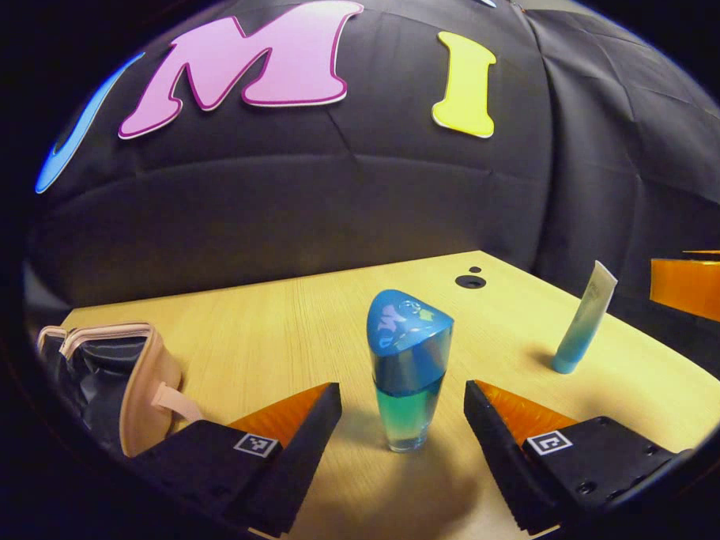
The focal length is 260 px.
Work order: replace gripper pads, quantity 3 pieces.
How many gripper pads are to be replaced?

3 pieces

Now determine: the spot at pixel (270, 364) or the spot at pixel (451, 125), which is farther from the camera?

spot at pixel (451, 125)

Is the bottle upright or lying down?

The bottle is standing upright.

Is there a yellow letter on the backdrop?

Yes, there is.

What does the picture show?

A gripper with orange-lined jaws reaches toward a blue-capped bottle on a light wooden table, with a pink-trimmed bag, a small tube and colourful letters on a black backdrop.

